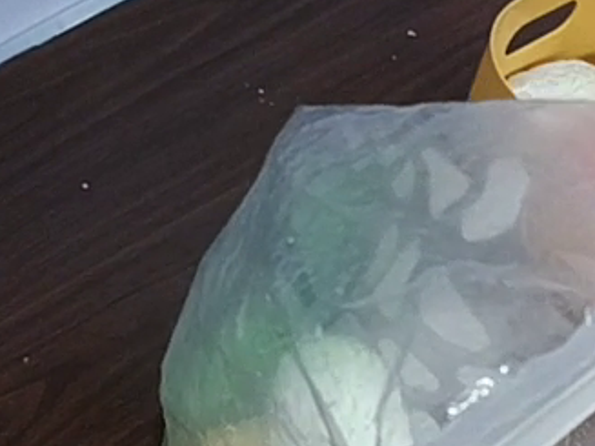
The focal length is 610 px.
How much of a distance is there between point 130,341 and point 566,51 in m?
0.381

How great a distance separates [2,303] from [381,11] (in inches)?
14.32

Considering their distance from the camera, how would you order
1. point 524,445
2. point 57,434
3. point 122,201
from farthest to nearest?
point 122,201
point 57,434
point 524,445

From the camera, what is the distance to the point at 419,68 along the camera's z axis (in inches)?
18.23

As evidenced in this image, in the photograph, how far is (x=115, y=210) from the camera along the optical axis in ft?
1.307

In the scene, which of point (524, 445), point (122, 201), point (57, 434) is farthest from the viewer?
point (122, 201)

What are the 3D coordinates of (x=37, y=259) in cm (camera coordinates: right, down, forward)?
(-17.2, 2.5, 38.1)

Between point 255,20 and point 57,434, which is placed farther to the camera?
point 255,20

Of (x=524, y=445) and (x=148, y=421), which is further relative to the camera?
(x=148, y=421)

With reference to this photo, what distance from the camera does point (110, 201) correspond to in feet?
1.316

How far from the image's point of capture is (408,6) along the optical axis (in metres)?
0.489

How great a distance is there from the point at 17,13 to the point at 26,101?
0.263ft

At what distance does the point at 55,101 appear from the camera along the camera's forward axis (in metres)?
0.428

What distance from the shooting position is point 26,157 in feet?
1.339

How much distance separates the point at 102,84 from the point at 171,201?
0.112 metres

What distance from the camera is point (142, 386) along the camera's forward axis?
1.168 feet

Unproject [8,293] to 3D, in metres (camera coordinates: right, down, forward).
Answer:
(-0.189, 0.047, 0.370)

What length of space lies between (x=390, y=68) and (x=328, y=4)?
0.079m

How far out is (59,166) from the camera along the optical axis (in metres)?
0.408

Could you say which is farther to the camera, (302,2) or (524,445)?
(302,2)

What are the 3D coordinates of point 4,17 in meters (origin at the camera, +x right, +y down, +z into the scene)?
(-0.238, -0.159, 0.435)

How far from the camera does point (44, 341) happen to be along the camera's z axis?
1.184ft

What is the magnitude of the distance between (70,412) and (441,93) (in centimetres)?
34.6
